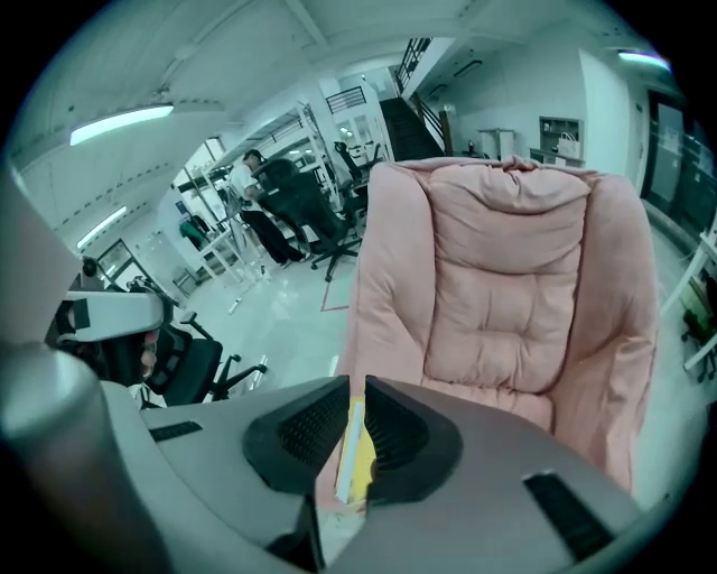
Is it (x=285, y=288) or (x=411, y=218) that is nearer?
(x=411, y=218)

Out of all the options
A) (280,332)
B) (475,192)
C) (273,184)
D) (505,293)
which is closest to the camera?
(475,192)

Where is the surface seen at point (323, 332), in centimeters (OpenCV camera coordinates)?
(-25.9, 29.1, 123.4)

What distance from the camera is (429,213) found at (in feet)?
1.05

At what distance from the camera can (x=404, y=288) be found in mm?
322

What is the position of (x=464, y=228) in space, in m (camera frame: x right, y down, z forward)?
(0.216, -0.133, 0.296)

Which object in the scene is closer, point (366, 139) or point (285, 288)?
point (285, 288)

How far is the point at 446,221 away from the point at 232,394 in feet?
5.31

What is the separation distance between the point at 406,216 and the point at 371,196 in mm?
86

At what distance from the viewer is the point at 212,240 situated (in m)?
3.86

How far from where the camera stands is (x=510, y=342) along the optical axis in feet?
1.01

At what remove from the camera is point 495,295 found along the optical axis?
0.31m

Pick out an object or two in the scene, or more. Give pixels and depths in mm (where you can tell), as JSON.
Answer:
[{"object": "book", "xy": [355, 459]}, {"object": "armchair", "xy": [510, 269], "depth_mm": 288}]

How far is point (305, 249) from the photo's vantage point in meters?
1.47

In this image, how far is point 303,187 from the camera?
3.042ft

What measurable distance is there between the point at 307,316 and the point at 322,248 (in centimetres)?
59.9

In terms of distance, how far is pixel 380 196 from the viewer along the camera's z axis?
31.3cm

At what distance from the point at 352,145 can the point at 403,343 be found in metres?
4.75
